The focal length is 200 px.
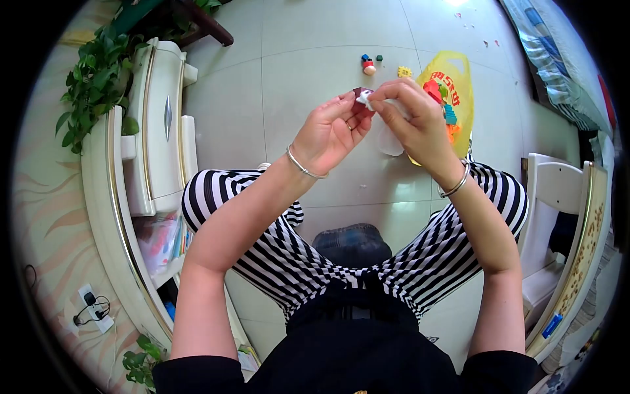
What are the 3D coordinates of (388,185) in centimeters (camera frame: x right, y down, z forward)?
(24.6, -6.0, 71.0)

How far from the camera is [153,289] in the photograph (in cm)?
37.7

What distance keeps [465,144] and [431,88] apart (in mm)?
207

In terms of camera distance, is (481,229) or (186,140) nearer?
(481,229)

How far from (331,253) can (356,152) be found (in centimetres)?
33.5

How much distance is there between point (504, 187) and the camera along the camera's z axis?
0.25 m

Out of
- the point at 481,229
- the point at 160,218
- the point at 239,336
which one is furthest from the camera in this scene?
the point at 239,336

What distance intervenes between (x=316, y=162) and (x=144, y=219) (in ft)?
2.38

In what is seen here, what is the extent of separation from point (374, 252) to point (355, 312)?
0.750 feet

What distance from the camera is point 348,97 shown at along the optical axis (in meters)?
0.23

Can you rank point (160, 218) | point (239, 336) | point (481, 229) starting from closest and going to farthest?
point (481, 229) < point (160, 218) < point (239, 336)

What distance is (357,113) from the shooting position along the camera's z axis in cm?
26.2

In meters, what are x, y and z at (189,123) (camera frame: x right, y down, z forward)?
(-0.481, -0.284, 0.580)

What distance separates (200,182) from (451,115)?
2.274 ft

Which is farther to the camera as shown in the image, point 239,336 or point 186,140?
point 239,336

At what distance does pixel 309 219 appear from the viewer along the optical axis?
713mm

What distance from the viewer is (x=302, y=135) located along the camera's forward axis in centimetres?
23.5

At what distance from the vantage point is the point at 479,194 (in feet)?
0.65

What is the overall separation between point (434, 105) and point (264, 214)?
0.24 m

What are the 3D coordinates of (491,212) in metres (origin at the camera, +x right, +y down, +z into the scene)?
(0.223, 0.014, 0.194)

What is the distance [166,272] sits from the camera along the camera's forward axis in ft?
1.46

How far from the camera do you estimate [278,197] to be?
252mm
